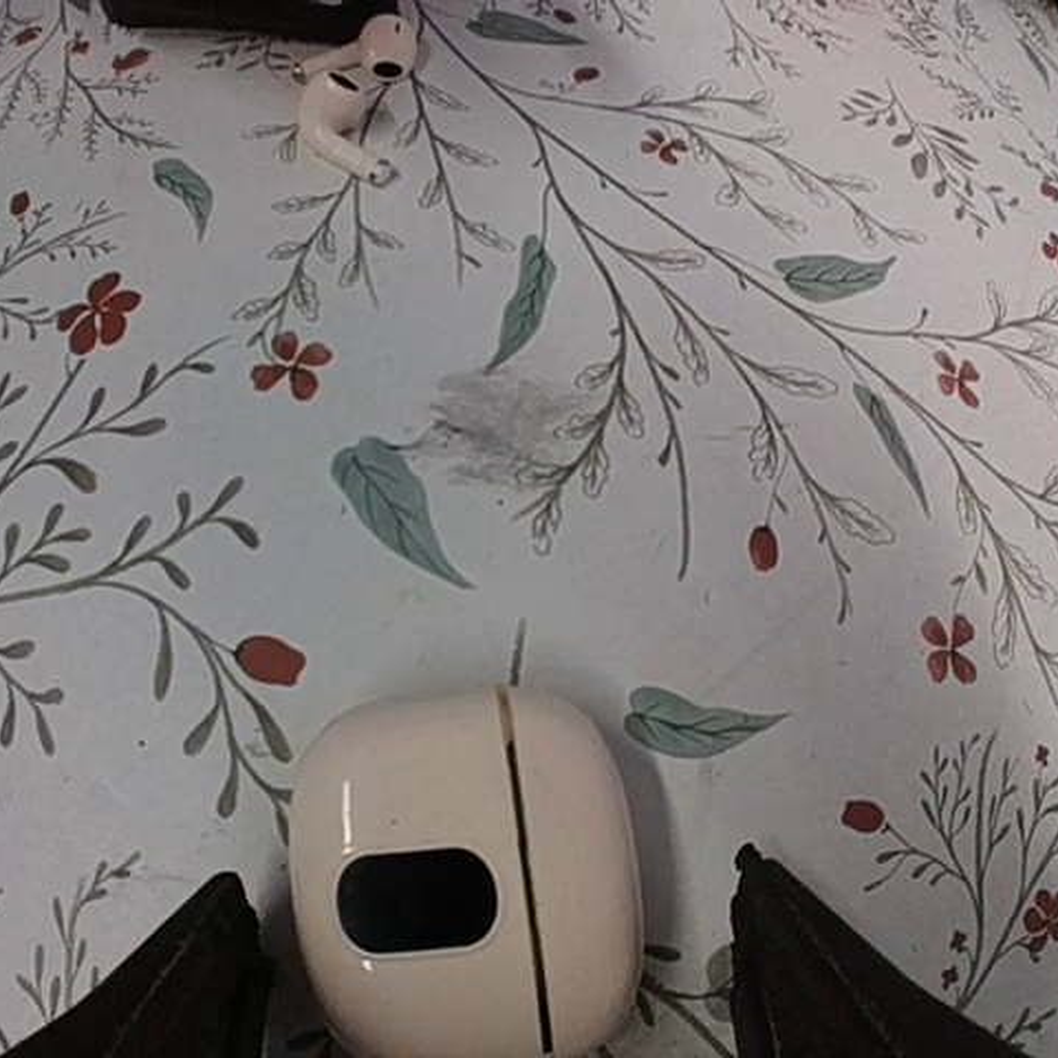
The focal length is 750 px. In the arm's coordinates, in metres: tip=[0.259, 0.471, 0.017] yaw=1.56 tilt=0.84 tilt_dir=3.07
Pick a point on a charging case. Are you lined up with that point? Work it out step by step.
Charging case: at (466, 876)
Where the gripper would land if it went straight down: (494, 908)
Gap right in the image ≈ -0.004 m
Gap up in the image ≈ 0.005 m
Image right, in the arm's axes = (cos(yaw), sin(yaw)) = (cos(1.56), sin(1.56)) = (0.011, 1.000)
Image up, in the arm's axes = (-sin(yaw), cos(yaw)) = (-1.000, 0.011)
Move = gap right * image right + gap up * image up = -0.004 * (0.011, 1.000) + 0.005 * (-1.000, 0.011) = (-0.005, -0.004) m
Goal = tip + move = (0.259, 0.471) + (-0.005, -0.004) = (0.254, 0.467) m
Distance to move = sqrt((-0.005)^2 + (-0.004)^2) = 0.006 m
Lined up (within 0.02 m)? 0.006 < 0.02, so yes
